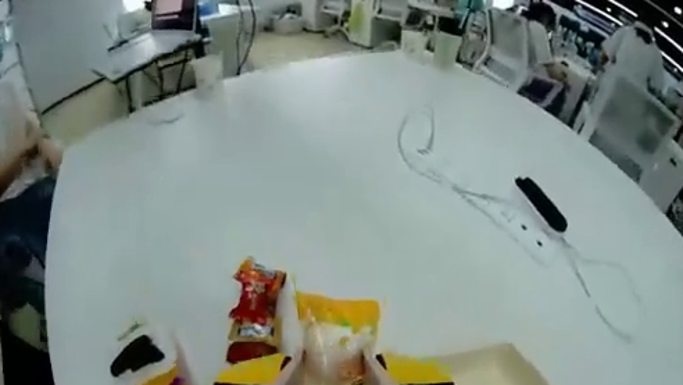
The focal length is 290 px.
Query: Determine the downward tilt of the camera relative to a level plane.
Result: 43 deg
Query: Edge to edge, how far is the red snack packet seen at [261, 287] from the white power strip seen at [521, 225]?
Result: 28.3 centimetres
